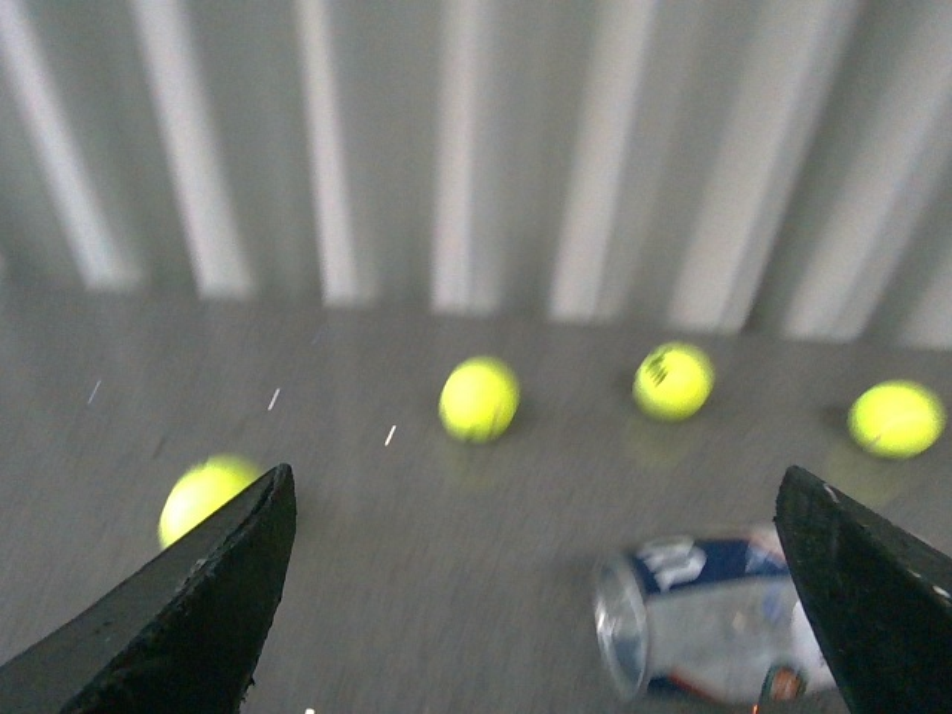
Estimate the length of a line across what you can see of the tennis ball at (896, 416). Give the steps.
Real span: about 7.0 cm
Edge pixels: (896, 381), (896, 457)
Span in the image = 457 - 381 = 76 px
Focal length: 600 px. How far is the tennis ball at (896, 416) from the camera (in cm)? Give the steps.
Distance from the camera = focal length * real span / span in the image = 600 * 7.0 / 76 = 55.3 cm
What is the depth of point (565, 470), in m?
0.509
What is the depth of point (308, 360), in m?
0.630
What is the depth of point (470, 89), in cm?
59.0
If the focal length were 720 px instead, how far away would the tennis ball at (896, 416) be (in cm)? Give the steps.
Distance from the camera = focal length * real span / span in the image = 720 * 7.0 / 76 = 66.3 cm
